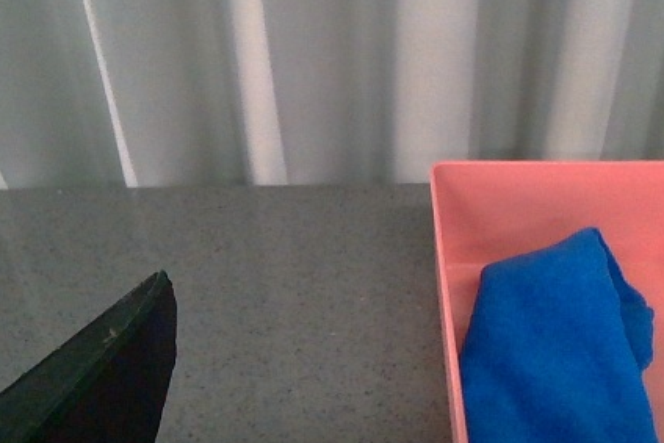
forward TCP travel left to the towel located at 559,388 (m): 0.184
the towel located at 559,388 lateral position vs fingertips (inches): 4.2 right
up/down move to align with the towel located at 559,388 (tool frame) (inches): 10.1 down
